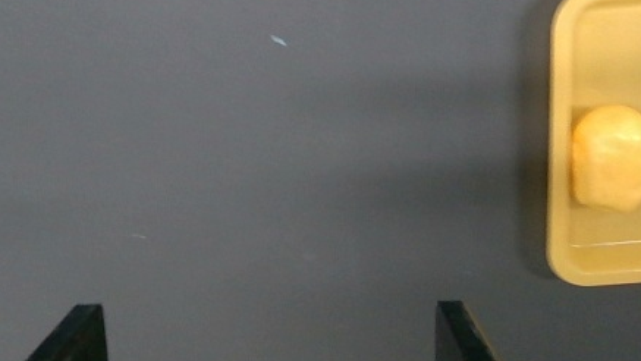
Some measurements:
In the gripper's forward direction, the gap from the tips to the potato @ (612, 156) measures 28.1 centimeters.
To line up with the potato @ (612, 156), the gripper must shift right.
